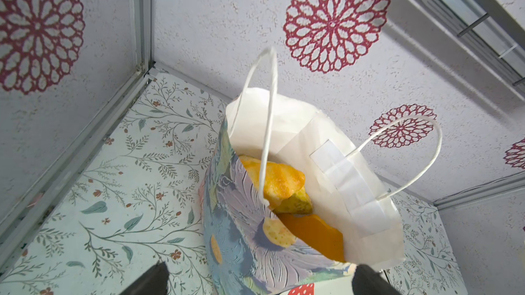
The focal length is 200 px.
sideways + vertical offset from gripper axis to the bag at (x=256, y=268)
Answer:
left: 0.3 cm; down: 9.0 cm
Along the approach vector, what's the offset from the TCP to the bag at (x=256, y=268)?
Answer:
7.2 cm
